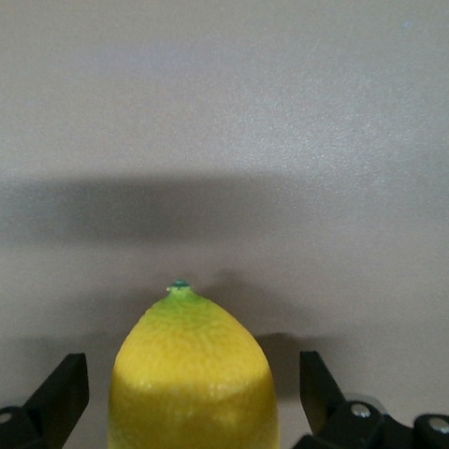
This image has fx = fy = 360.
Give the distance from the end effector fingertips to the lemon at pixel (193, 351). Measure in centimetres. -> 4.8 centimetres.
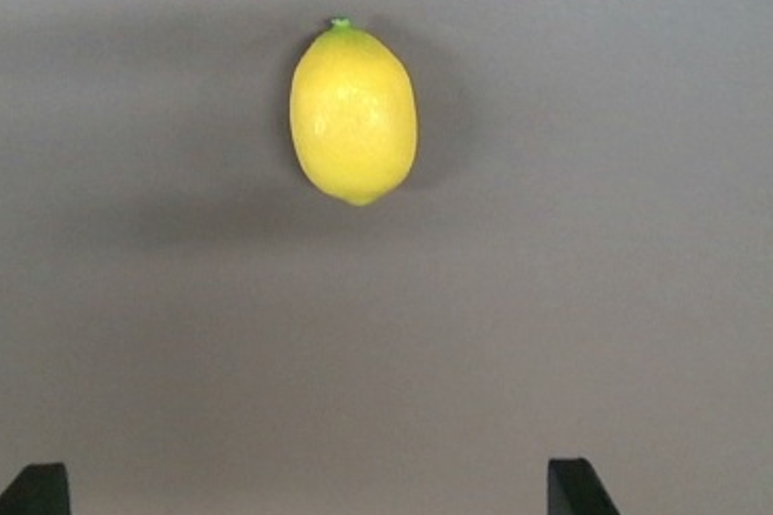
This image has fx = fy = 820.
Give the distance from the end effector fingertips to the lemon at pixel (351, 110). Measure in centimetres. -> 23.6 centimetres.
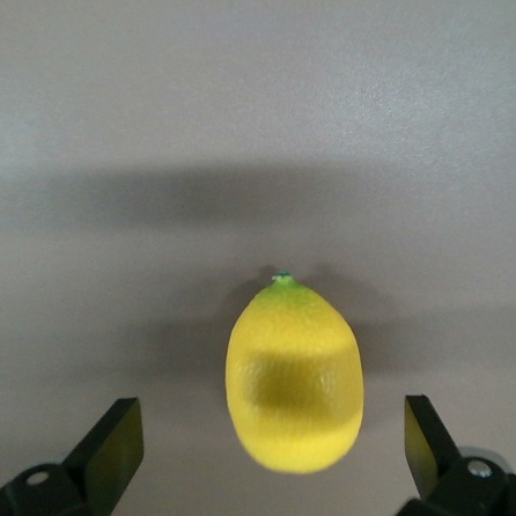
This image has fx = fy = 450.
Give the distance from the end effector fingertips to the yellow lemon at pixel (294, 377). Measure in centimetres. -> 1.8 centimetres.
